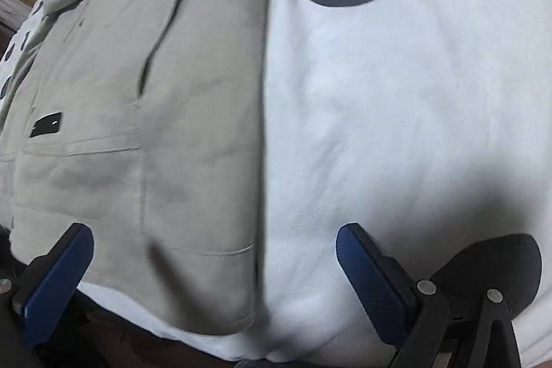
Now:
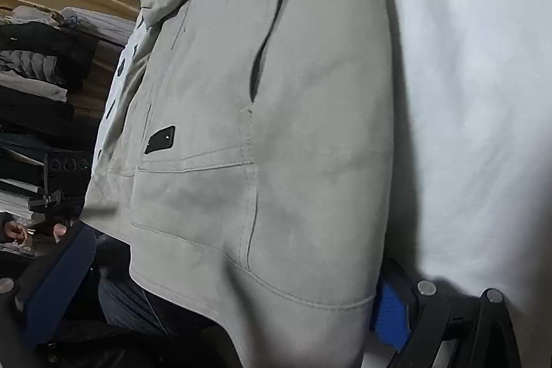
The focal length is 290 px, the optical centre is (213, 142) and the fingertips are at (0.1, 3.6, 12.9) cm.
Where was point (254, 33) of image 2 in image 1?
[147, 39]
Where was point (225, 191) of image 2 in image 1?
[112, 171]
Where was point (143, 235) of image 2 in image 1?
[28, 214]
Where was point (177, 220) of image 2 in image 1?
[63, 198]
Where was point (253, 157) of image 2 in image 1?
[140, 143]
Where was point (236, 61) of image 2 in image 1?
[128, 61]
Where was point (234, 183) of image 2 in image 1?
[121, 165]
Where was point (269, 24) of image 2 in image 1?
[161, 34]
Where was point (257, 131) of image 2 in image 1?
[145, 123]
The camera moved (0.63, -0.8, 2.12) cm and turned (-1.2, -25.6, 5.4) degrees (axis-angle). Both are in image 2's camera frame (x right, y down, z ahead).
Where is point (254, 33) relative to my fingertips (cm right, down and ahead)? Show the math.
Same point in image 1: (147, 39)
Lens distortion: too large to triangulate
Depth by eye ≈ 14.3 cm
Right of the camera ≈ 2.1 cm
Down from the camera ≈ -5.8 cm
Offset = (right, down, depth) - fingertips = (2.1, -5.8, 14.3) - (0.1, 3.6, 12.9) = (2.0, -9.4, 1.4) cm
Would closing now pinch that exact spot? no
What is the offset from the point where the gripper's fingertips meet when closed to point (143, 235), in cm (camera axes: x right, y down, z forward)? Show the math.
Same point in image 1: (28, 214)
Lens distortion: too large to triangulate
Depth by eye ≈ 19.4 cm
Right of the camera ≈ -5.0 cm
Down from the camera ≈ 6.6 cm
Offset = (right, down, depth) - fingertips = (-5.0, 6.6, 19.4) - (0.1, 3.6, 12.9) = (-5.1, 3.0, 6.5) cm
Would closing now pinch that exact spot? no
